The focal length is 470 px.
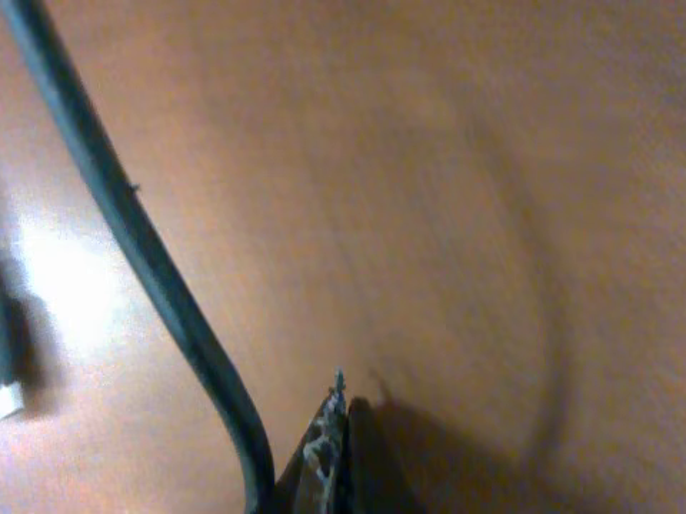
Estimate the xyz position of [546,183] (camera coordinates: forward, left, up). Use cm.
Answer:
(11.2, -5.0, 1.8)

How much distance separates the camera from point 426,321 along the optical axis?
0.349 ft

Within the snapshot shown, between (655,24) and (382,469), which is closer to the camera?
(382,469)

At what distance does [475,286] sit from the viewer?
0.11 metres

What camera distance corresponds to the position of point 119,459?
106 mm

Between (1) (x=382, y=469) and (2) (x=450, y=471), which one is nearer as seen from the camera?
(1) (x=382, y=469)

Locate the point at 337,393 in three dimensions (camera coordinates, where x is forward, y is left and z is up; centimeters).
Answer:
(9.3, 0.1, -2.7)

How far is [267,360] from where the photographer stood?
108 millimetres

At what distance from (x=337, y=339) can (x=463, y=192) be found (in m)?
0.05

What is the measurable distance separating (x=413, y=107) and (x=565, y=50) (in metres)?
0.04

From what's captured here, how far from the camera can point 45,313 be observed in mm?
118

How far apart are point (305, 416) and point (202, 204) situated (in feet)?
0.19

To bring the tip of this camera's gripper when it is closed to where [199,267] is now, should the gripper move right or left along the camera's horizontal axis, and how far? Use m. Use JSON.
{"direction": "left", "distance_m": 0.037}

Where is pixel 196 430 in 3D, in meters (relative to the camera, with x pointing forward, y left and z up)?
(0.106, 0.033, -0.040)

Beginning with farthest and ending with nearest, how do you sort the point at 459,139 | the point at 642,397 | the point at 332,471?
1. the point at 459,139
2. the point at 642,397
3. the point at 332,471

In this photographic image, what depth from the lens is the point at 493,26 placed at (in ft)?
0.41

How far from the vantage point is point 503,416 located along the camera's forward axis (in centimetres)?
9.9

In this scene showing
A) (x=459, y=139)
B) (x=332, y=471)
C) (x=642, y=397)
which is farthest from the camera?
(x=459, y=139)

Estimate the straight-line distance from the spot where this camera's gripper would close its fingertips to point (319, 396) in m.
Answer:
0.01

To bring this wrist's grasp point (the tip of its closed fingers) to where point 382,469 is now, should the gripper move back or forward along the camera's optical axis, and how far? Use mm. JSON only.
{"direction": "back", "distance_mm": 29}

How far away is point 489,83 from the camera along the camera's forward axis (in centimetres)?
12.1

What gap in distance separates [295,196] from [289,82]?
34 millimetres

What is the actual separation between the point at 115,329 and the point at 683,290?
0.13 m

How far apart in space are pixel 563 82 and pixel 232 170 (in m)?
0.09

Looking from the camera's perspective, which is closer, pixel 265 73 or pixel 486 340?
pixel 486 340

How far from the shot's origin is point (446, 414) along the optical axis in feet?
0.33

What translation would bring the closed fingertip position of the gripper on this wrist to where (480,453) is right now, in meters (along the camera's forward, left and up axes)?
(0.002, -0.028, -0.008)
